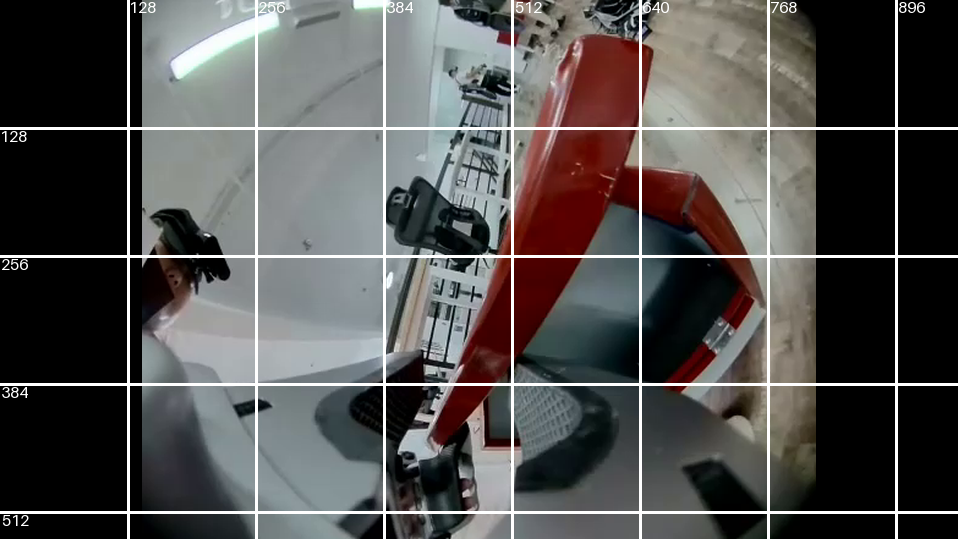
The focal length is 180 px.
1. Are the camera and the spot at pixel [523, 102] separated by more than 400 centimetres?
no
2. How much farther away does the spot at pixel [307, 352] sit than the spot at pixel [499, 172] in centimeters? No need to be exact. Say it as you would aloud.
fifty centimetres
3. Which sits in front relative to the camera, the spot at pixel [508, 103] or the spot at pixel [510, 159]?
the spot at pixel [510, 159]
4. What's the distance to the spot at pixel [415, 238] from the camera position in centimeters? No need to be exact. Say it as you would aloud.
one hundred seventeen centimetres
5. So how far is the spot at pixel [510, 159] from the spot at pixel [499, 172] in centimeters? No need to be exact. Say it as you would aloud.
thirty-six centimetres
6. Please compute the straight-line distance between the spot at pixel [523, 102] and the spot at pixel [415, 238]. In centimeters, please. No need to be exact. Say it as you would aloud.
three hundred twenty-one centimetres
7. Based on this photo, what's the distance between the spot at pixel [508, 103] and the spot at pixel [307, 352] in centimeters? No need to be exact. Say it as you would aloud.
eight hundred fifteen centimetres
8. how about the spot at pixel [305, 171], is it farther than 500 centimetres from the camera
no
